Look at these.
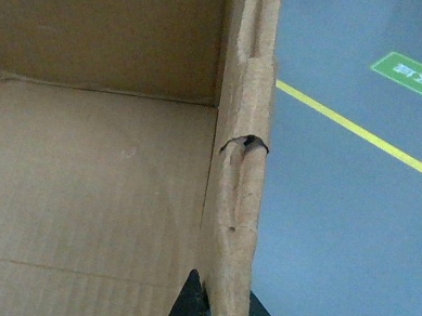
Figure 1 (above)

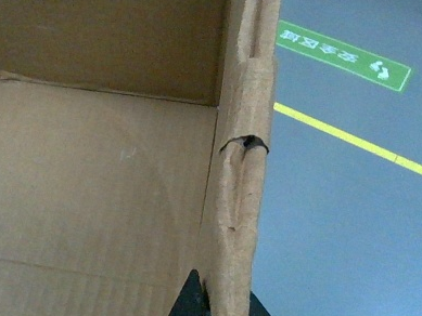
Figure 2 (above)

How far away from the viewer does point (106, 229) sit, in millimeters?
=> 267 millimeters
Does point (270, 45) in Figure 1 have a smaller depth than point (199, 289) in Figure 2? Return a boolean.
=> false
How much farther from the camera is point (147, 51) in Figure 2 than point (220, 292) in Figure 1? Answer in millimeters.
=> 214 millimeters
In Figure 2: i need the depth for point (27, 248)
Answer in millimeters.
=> 255 millimeters
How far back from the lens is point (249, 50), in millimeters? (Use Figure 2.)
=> 107 millimeters
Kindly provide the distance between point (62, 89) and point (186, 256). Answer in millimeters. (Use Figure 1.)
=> 165 millimeters
